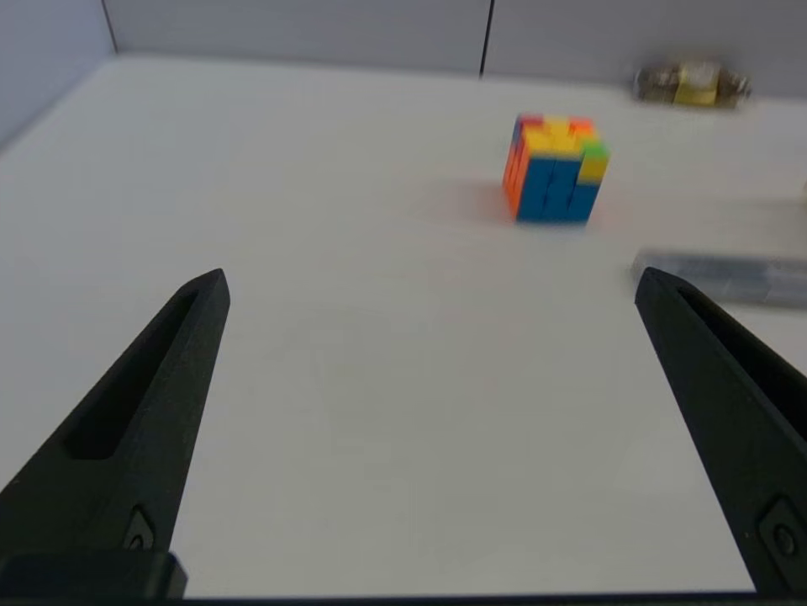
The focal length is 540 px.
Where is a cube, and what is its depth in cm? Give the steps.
Position in the image: (556, 158)
Endpoints: (552, 221), (559, 117)
Size in pixels = √((559 − 552)² + (221 − 117)²) = 104 px
Real size ≈ 7.6 cm
Depth = focal length × real size / size in pixels = 540 × 7.6 / 104 = 39.5 cm
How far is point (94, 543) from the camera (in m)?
0.06
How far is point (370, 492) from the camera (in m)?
0.24
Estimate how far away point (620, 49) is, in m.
0.58
